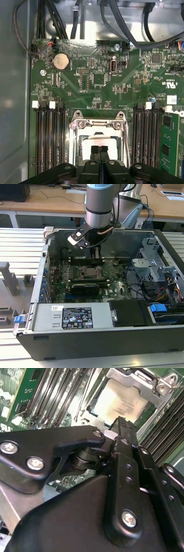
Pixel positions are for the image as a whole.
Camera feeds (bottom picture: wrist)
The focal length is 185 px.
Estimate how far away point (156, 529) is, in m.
0.07
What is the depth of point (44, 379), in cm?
16.8
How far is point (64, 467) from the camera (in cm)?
10.2
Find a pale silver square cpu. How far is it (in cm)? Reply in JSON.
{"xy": [122, 406], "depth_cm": 17.8}
